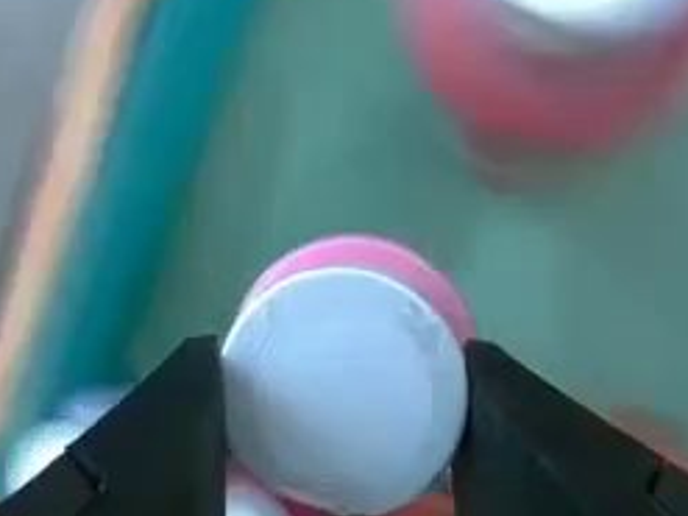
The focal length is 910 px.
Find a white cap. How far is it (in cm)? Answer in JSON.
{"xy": [344, 352], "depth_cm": 9.5}
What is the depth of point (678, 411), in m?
0.257
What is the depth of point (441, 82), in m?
0.140
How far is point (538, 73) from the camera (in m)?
0.128
